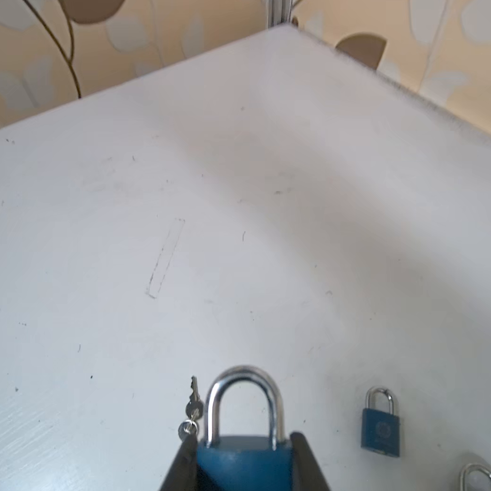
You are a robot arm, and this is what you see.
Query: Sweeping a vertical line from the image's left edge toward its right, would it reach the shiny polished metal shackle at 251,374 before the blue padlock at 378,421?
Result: yes
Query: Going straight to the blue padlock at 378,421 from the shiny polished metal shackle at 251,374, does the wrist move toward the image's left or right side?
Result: right
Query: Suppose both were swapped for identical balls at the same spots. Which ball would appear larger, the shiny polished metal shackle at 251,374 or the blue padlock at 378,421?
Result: the shiny polished metal shackle
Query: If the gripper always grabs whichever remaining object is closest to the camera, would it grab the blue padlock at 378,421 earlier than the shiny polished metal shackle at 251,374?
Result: no
